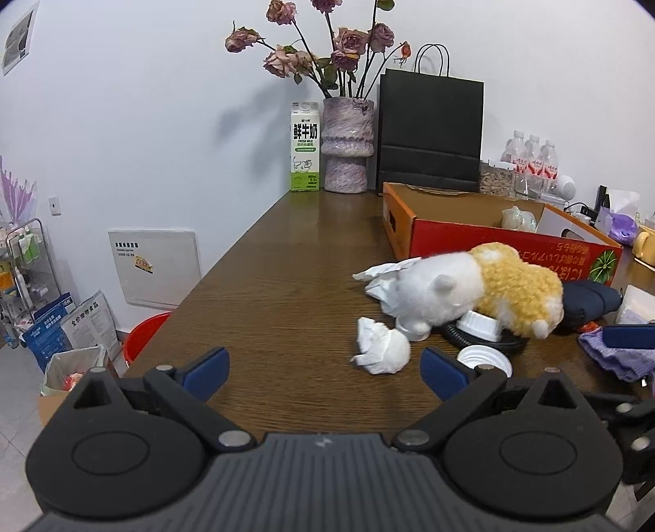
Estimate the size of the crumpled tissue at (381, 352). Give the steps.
Physical span ~ 3.5 cm
Edges: (378, 374), (386, 325)
Span in pixels = sqrt((386 - 378)**2 + (374 - 325)**2) = 50 px
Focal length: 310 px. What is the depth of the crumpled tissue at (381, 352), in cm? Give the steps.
Depth = focal length * physical span / span in pixels = 310 * 3.5 / 50 = 21.7 cm
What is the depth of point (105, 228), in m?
1.000
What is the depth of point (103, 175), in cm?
90.1
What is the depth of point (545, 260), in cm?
28.7
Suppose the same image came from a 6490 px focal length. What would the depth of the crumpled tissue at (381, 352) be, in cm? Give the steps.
Depth = focal length * physical span / span in pixels = 6490 * 3.5 / 50 = 454.3 cm
